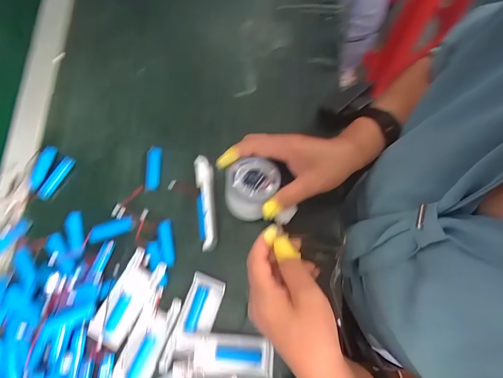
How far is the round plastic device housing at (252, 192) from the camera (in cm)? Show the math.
Opposite edges: (252, 156), (252, 221)
Real size ≈ 7.1 cm
Size in the image = 221 − 156 = 65 px
Focal length ≈ 300 px
Distance = focal length × real size / size in the image = 300 × 7.1 / 65 = 32.8 cm
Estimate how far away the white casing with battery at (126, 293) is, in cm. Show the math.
Opposite edges: (163, 263), (108, 350)
Real size ≈ 11.6 cm
Size in the image = √((163 − 108)² + (350 − 263)²) = 103 px
Distance = focal length × real size / size in the image = 300 × 11.6 / 103 = 33.8 cm
